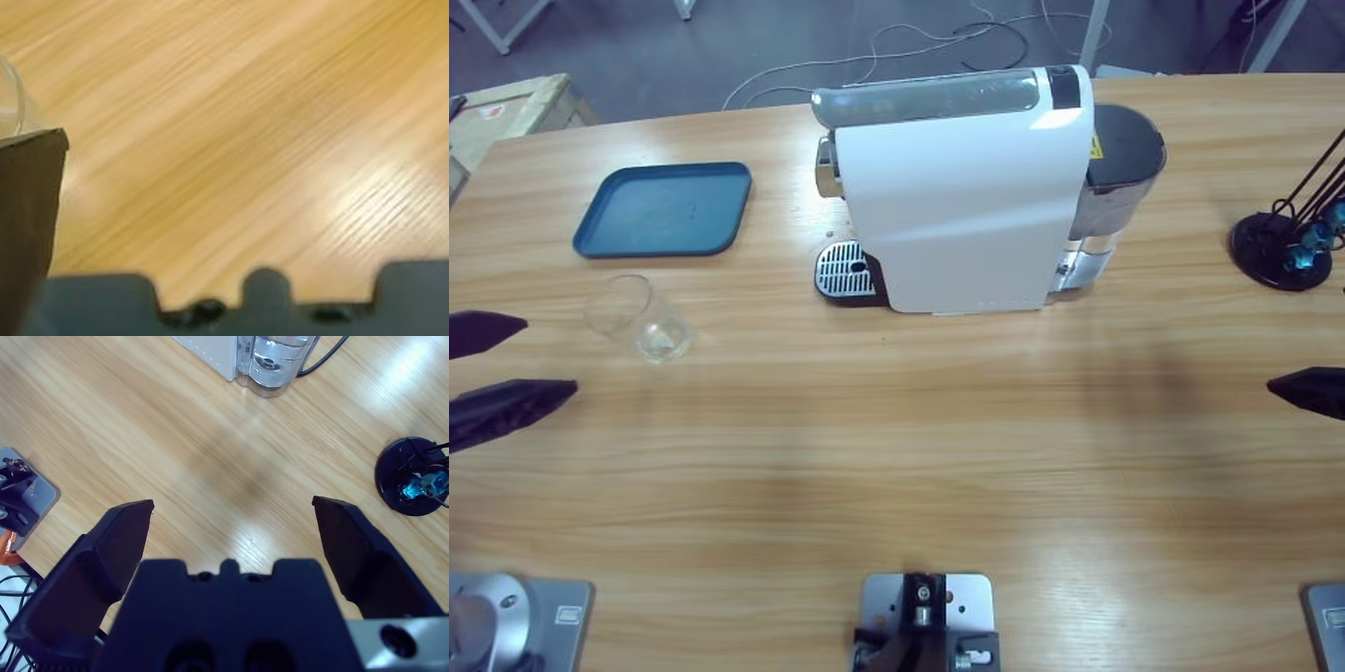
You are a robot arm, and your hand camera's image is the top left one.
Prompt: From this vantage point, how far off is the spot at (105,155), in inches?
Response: 12.2 in

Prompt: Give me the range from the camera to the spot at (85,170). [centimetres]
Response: 30.8 cm

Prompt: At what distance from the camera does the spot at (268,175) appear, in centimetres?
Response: 31.2 cm

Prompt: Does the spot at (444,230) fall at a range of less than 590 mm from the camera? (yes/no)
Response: Yes

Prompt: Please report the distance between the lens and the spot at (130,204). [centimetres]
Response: 30.3 cm

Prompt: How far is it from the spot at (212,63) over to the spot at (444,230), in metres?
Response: 0.185 m

